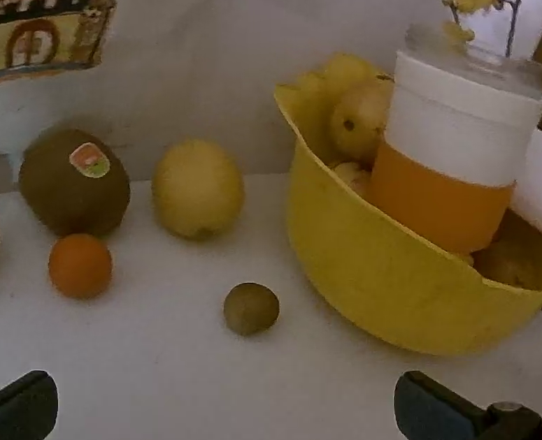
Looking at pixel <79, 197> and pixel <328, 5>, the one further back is pixel <328, 5>.
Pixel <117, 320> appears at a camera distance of 254 millimetres.
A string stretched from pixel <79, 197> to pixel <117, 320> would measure 69 millimetres.
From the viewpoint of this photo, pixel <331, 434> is 239 millimetres away.
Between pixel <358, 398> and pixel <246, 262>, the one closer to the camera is pixel <358, 398>.
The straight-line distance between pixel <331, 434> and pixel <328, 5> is 256 millimetres.
